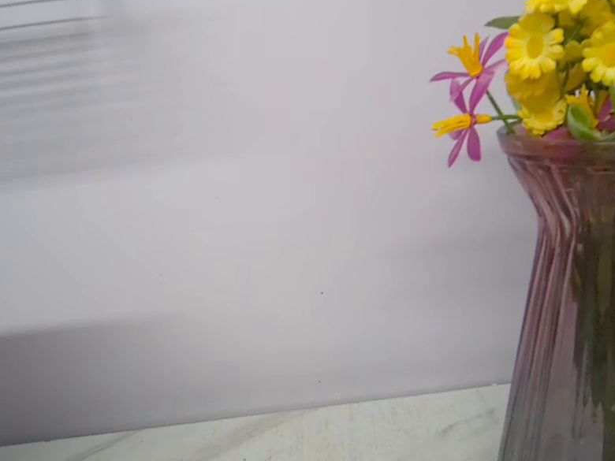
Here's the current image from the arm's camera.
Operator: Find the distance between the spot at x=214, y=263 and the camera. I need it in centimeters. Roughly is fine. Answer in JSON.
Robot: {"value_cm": 44}
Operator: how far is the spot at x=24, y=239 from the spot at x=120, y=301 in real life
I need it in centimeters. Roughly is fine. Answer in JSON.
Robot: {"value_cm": 9}
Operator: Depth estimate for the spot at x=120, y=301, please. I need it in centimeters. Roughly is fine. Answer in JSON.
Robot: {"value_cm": 44}
